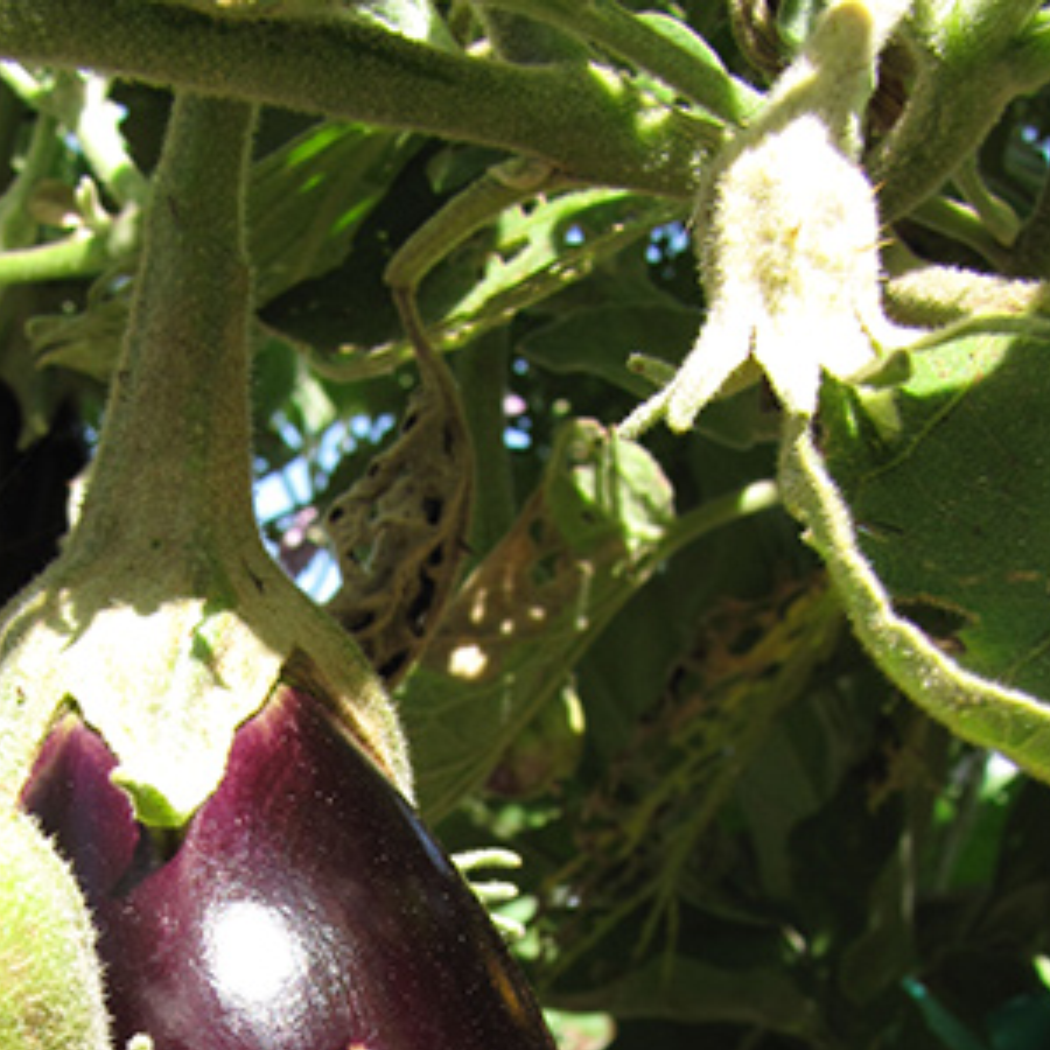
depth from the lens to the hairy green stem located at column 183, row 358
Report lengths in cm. Around 43 cm.
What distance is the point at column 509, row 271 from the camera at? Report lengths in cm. About 49 cm.
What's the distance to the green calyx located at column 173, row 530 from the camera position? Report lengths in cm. About 43 cm from the camera.
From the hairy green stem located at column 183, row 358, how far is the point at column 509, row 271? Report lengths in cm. I'd say 8 cm.
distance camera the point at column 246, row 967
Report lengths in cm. Depth: 38 cm.
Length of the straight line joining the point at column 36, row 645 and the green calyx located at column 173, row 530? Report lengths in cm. My estimate is 3 cm.
